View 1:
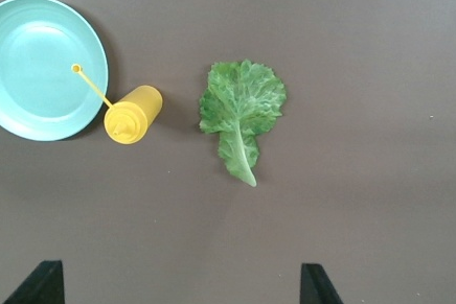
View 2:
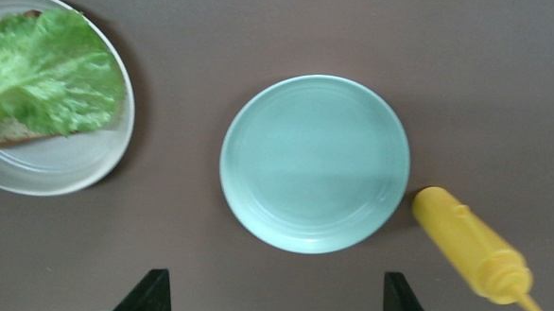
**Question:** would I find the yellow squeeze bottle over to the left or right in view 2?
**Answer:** Right.

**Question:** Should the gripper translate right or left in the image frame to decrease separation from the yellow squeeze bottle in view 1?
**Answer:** Left.

